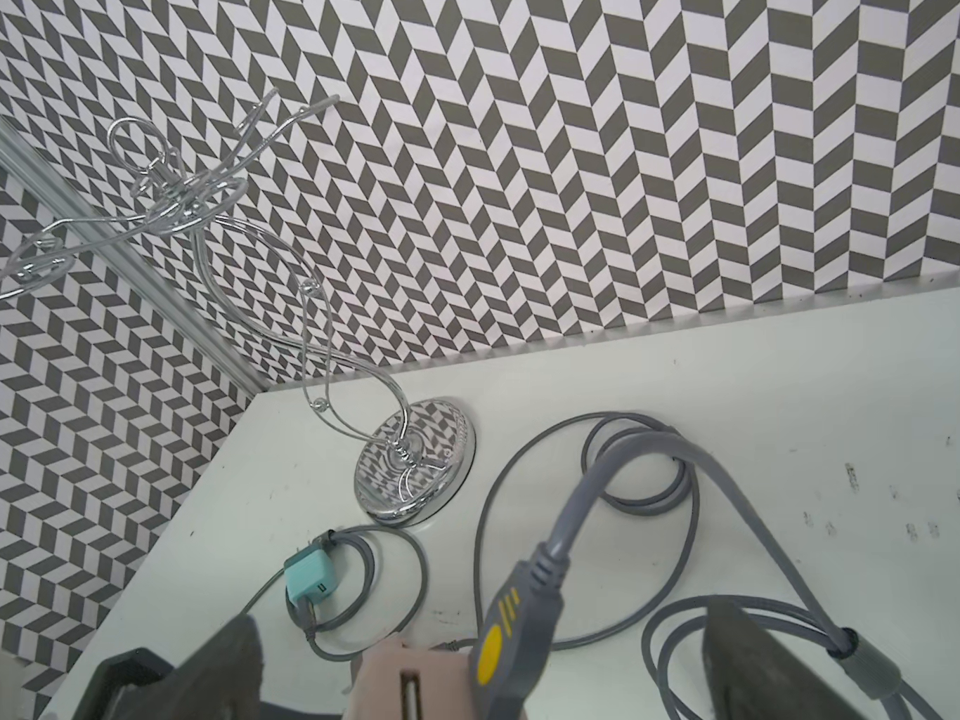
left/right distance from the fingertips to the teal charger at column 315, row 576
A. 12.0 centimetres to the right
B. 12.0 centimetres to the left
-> B
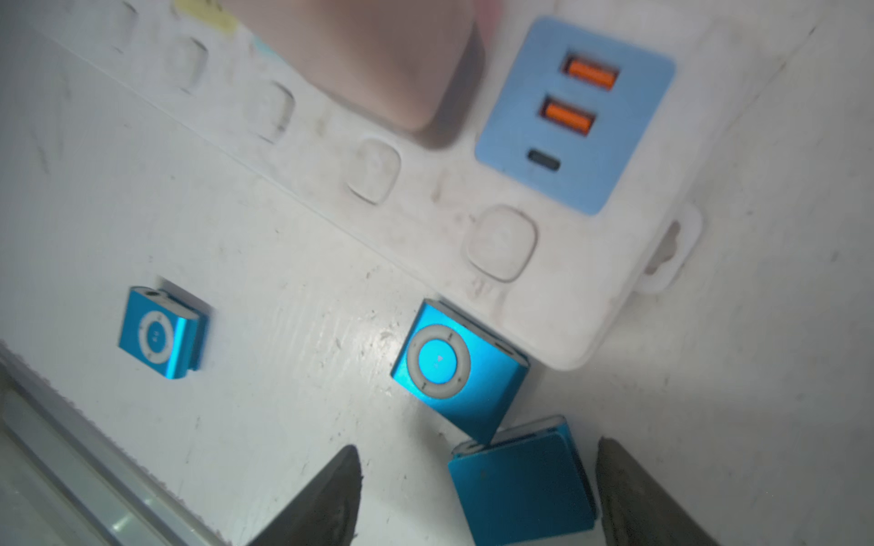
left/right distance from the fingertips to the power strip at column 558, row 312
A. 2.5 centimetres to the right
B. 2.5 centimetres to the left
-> A
